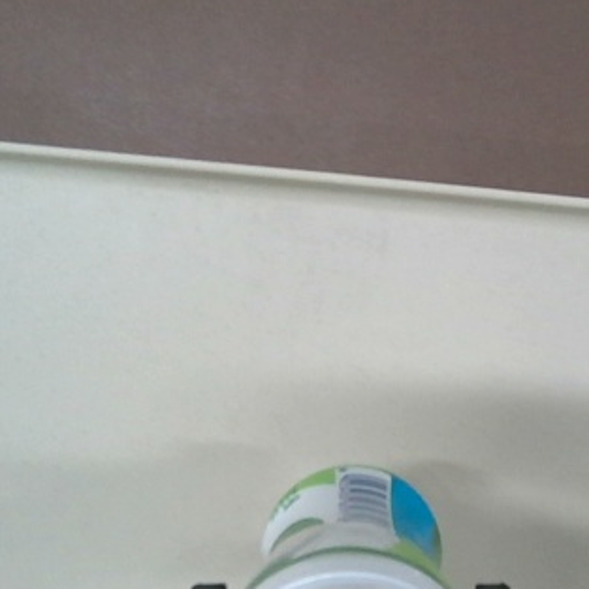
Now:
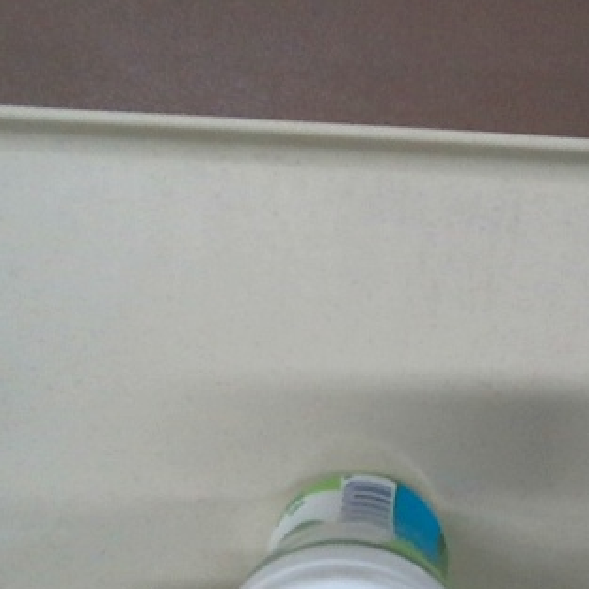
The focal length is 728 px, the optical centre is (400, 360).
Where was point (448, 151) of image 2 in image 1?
[333, 187]
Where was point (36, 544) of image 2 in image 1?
[5, 481]
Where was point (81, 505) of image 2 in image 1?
[41, 451]
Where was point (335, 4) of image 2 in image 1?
[249, 69]
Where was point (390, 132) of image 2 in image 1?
[286, 172]
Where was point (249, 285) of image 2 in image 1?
[176, 284]
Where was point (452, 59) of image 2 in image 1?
[339, 115]
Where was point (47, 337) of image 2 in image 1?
[18, 319]
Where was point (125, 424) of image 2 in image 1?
[77, 389]
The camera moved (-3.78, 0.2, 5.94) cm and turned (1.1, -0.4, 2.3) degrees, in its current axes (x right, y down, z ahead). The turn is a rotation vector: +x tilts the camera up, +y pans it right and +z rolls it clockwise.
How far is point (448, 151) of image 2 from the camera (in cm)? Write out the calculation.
In image 1: (333, 187)
Lens distortion: small
Corrected for the turn = (333, 187) rotated by (-1.1, 0.4, -2.3) degrees = (332, 205)
Disparity in x = 332 − 448 = -116 px
Pixels from centre = 332 − 400 = -68 px
Depth = (focal length × move right − pixels from centre × move ahead) ÷ disparity = (728 × (-3.78) − (-68) × 5.94) ÷ (-116) = (-2751.84 − (-403.92)) ÷ (-116) = -2347.92 ÷ (-116) = 20.2 cm
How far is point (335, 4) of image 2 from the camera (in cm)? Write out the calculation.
In image 1: (249, 69)
Lens distortion: small
Corrected for the turn = (249, 69) rotated by (-1.1, 0.4, -2.3) degrees = (244, 92)
Disparity in x = 244 − 335 = -91 px
Pixels from centre = 244 − 400 = -156 px
Depth = (focal length × move right − pixels from centre × move ahead) ÷ disparity = (728 × (-3.78) − (-156) × 5.94) ÷ (-91) = (-2751.84 − (-926.64)) ÷ (-91) = -1825.2 ÷ (-91) = 20.1 cm
